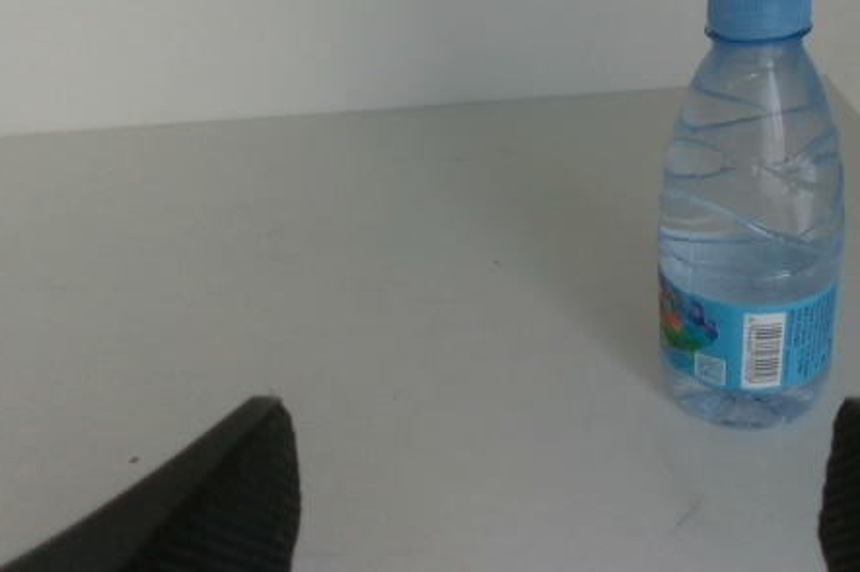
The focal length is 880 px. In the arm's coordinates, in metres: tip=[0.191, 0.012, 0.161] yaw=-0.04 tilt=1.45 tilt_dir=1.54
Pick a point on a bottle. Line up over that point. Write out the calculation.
Bottle: at (752, 203)
Spot straight below the gripper: below the image
Error right in the image ≈ 0.067 m
Error up in the image ≈ 0.176 m
Image right, in the arm's axes = (cos(yaw), sin(yaw)) = (cos(-0.04), sin(-0.04)) = (0.999, -0.040)
Image up, in the arm's axes = (-sin(yaw), cos(yaw)) = (0.040, 0.999)
Move = error right · image right + error up · image up = 0.067 · (0.999, -0.040) + 0.176 · (0.040, 0.999) = (0.074, 0.173) m
Goal = tip + move = (0.191, 0.012) + (0.074, 0.173) = (0.265, 0.185) m
Distance to move = √(0.074² + 0.173²) = 0.188 m
Already lined up (within 0.02 m)? 0.188 ≥ 0.02, so no
